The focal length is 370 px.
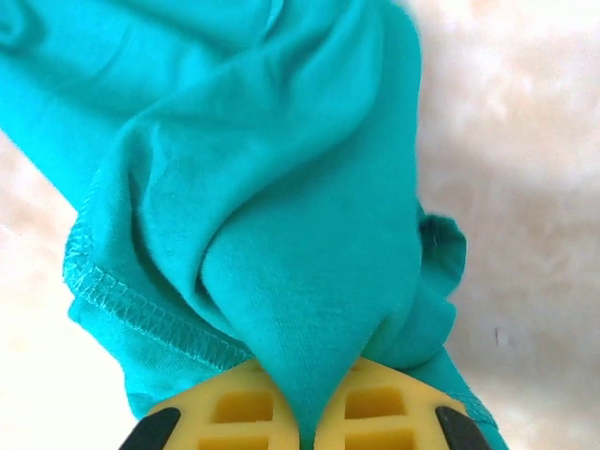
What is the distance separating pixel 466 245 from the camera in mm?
225

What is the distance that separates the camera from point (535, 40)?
251mm

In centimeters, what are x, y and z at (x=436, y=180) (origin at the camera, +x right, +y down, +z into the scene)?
(8.9, -3.2, 24.1)

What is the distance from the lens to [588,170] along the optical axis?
8.63 inches

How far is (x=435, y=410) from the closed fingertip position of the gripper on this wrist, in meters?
0.038

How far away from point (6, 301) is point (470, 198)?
0.370 metres

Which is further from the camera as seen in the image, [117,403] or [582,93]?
[117,403]

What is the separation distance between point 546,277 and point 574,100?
4.62 inches

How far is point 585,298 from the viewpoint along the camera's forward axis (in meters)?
0.201

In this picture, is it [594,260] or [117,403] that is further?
[117,403]

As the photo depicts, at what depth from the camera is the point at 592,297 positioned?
7.88 inches

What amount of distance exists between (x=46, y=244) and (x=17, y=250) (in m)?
0.032

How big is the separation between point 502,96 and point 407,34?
3.43 inches

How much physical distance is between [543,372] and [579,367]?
1.8 centimetres

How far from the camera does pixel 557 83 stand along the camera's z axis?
0.239 m

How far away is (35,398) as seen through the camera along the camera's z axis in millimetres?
271

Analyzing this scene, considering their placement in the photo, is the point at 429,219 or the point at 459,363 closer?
the point at 459,363

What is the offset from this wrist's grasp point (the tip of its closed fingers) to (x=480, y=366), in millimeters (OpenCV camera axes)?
(100, 41, 111)

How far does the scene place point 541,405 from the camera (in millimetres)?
192

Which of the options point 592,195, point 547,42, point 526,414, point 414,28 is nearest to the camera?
point 526,414

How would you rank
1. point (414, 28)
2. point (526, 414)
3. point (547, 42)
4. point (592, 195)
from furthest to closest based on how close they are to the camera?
point (414, 28), point (547, 42), point (592, 195), point (526, 414)

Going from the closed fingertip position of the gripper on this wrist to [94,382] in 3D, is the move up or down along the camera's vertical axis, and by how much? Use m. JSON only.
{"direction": "down", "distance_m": 0.075}

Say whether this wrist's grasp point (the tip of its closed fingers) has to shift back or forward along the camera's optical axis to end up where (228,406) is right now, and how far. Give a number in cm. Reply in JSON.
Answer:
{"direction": "back", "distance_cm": 2.2}

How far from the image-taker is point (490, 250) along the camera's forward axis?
220 mm

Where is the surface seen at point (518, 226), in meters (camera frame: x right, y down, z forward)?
(0.132, -0.002, 0.220)

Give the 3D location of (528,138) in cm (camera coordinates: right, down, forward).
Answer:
(14.6, -5.8, 23.4)

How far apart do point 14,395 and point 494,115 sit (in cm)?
40.1
